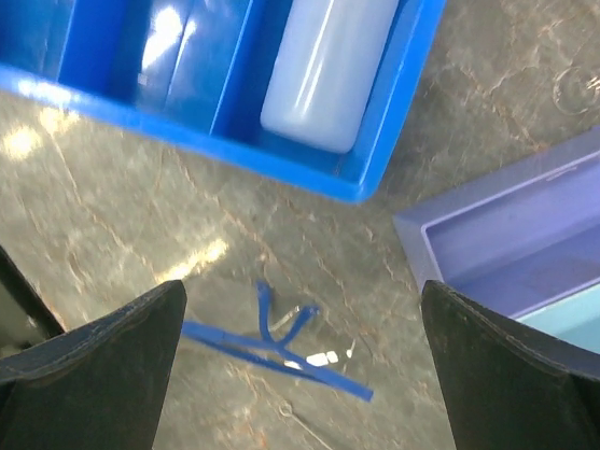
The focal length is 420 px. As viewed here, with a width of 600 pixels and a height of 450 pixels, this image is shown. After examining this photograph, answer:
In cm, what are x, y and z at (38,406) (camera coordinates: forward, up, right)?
(6.9, -3.0, -4.3)

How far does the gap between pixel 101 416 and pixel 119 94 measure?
23.9 cm

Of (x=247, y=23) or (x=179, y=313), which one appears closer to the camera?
(x=179, y=313)

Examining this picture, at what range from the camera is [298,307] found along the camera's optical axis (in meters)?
0.31

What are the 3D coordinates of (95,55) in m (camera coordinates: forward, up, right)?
(0.247, 0.099, -0.119)

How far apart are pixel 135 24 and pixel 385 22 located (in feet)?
0.52

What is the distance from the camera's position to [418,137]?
297mm

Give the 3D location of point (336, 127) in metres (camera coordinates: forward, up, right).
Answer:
(0.236, 0.054, 0.021)

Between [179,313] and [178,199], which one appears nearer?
[179,313]

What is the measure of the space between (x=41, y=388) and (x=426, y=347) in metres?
0.30

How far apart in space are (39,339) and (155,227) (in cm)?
11.9

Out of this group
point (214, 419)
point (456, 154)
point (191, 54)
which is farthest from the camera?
point (214, 419)

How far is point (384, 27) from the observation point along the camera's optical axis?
23.5 centimetres

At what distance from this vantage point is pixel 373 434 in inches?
13.01

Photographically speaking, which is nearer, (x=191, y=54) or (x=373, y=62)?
(x=373, y=62)

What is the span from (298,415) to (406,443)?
0.09 meters

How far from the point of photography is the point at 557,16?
29.0cm

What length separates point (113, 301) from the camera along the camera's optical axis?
0.993ft

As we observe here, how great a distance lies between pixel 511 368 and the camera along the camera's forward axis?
3.29 inches

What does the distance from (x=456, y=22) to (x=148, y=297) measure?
0.27 metres

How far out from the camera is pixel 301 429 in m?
0.33

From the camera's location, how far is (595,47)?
0.29 metres

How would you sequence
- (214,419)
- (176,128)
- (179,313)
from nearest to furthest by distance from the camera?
(179,313), (176,128), (214,419)
